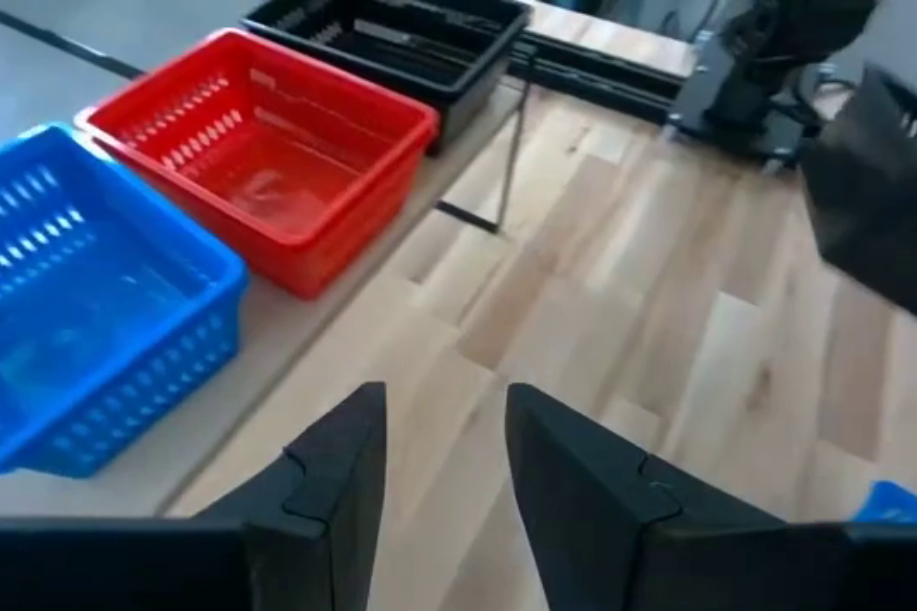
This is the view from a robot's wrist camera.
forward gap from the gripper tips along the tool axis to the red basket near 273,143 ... 28.6 cm.
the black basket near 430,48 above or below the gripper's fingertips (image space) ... Above.
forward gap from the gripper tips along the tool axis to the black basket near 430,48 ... 36.0 cm.
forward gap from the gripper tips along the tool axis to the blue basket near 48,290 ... 18.3 cm.
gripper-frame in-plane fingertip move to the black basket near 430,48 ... 0.7 cm right and 10.0 cm up.
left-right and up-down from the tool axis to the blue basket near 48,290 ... 20.1 cm left and 3.3 cm down.
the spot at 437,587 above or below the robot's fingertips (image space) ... Below.
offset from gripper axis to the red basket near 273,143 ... 9.8 cm left and 3.6 cm up.
